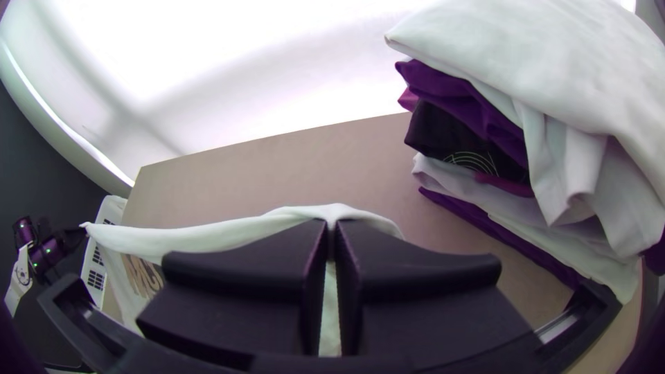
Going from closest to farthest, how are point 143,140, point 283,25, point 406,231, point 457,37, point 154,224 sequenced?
point 457,37 < point 406,231 < point 283,25 < point 154,224 < point 143,140

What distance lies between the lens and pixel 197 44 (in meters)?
0.355

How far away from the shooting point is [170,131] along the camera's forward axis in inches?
22.26

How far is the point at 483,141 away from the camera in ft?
0.542

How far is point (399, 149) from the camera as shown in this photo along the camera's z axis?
32.8cm

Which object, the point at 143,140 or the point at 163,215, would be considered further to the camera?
the point at 143,140

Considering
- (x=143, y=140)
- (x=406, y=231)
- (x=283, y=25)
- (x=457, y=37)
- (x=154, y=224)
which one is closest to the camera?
(x=457, y=37)

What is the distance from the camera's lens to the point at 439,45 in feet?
0.400

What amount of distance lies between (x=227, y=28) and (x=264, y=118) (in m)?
0.218

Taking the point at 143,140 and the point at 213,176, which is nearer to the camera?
the point at 213,176

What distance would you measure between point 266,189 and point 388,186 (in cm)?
19.3

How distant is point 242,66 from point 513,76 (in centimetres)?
42.5

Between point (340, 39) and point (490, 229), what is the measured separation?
0.343m

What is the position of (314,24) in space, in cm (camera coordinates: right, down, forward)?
(-2.9, -21.1, 33.1)

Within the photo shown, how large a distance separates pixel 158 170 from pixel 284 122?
42.2 cm

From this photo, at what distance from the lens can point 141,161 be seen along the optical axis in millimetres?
714

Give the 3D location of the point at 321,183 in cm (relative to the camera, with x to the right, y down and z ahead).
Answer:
(-1.6, 3.6, 34.2)

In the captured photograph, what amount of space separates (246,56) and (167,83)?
8.93 inches

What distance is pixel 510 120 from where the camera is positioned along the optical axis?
4.73 inches

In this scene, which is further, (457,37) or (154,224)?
(154,224)

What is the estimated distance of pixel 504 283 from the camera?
0.594 ft

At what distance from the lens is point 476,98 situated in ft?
0.433

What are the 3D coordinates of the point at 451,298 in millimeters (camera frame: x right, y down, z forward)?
(24, 28, 38)
